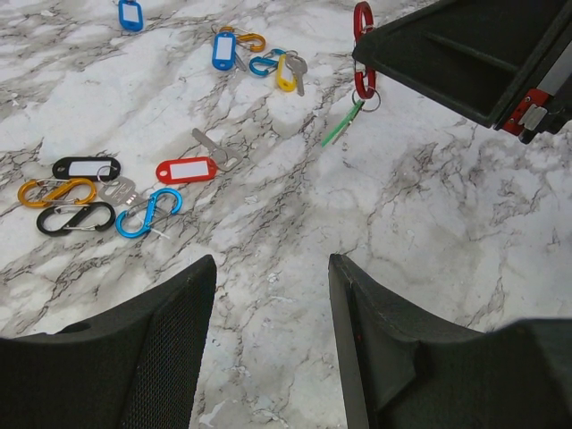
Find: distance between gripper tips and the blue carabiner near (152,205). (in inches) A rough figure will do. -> 6 inches.
